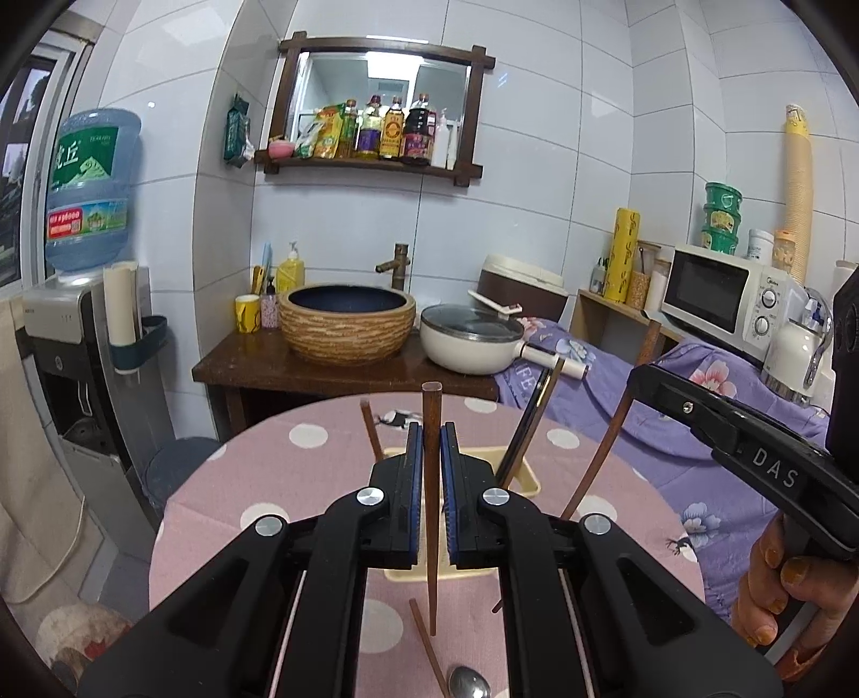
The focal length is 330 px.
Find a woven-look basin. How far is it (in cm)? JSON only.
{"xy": [332, 323], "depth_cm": 72.5}
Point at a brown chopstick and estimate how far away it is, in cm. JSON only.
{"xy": [413, 604], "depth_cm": 27.6}
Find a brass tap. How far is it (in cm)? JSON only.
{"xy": [401, 260], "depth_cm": 103.4}
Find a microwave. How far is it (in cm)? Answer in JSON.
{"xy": [711, 299], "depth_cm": 70.6}
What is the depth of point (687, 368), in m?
0.672
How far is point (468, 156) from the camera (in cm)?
98.6
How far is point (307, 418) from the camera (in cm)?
58.3
